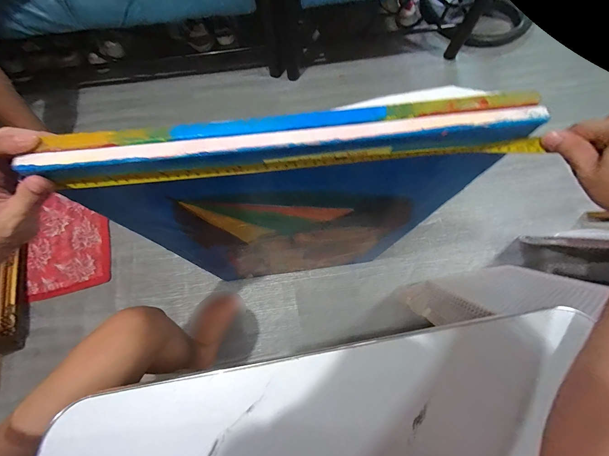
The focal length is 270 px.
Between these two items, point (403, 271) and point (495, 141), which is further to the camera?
point (403, 271)

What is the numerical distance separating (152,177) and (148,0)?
799 mm

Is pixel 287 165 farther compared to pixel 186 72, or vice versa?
pixel 186 72

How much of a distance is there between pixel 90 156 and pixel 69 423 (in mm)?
229

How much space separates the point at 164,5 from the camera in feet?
2.541

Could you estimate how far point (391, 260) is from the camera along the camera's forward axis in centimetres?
91.0

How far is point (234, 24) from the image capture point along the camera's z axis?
1004 mm

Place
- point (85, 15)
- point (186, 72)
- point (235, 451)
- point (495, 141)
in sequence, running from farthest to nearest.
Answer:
point (186, 72) → point (85, 15) → point (495, 141) → point (235, 451)

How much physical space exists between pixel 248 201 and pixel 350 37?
3.226ft

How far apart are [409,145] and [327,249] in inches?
16.49

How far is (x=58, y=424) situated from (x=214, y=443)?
0.131 metres

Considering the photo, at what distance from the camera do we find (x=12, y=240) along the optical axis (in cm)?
26.9

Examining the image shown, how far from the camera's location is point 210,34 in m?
1.012

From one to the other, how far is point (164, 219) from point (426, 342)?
352 millimetres

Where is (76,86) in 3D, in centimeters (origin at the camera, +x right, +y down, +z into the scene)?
(-85.0, -52.6, 101.0)

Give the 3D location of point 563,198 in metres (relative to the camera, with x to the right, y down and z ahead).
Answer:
(0.907, -0.103, 0.958)

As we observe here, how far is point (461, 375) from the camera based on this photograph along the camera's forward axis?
0.765ft

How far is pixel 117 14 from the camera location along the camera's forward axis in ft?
2.483

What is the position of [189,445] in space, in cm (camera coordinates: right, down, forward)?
(-9.4, 17.9, 22.1)

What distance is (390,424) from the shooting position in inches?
8.88

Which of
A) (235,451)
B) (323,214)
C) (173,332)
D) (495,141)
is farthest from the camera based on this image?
(173,332)

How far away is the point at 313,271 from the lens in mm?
896
